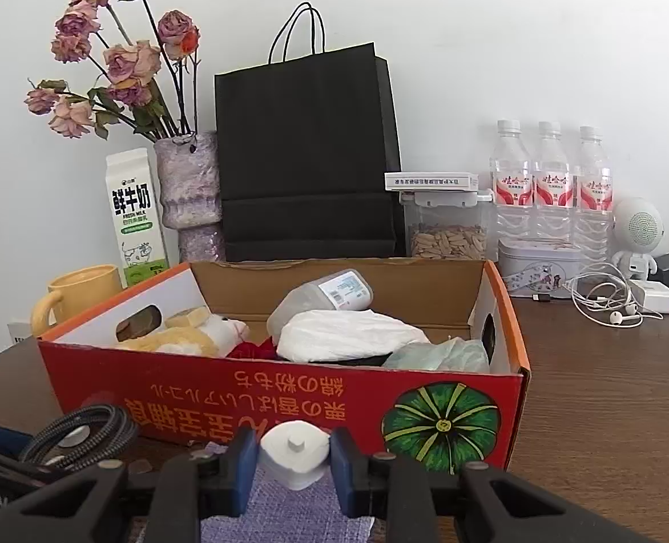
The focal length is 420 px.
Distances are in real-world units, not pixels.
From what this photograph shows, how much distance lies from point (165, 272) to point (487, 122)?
1.602 ft

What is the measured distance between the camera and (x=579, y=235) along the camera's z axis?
532 millimetres

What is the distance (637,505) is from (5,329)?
1.56 meters

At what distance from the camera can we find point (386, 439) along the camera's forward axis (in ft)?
0.66

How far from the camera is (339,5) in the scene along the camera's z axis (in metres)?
0.59

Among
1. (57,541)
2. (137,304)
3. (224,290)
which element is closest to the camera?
(57,541)

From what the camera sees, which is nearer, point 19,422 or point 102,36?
point 19,422

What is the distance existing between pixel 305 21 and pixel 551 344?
58.5cm

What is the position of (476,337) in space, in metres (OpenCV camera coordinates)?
(0.122, 0.053, 0.347)

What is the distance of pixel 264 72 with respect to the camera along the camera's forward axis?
55.8 centimetres

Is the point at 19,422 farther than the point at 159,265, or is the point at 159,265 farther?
the point at 159,265

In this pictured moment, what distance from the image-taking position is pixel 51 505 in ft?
0.20

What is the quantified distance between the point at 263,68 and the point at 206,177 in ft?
0.61

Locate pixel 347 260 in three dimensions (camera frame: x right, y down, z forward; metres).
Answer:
(0.013, -0.011, 0.419)

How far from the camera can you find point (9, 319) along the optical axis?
1066 mm

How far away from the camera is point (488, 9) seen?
1.733 ft

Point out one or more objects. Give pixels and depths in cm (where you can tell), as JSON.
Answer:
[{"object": "purple cloth", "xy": [287, 518]}, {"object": "white plug adapter", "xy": [294, 453], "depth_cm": 11.0}]

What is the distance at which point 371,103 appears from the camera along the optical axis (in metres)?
0.51
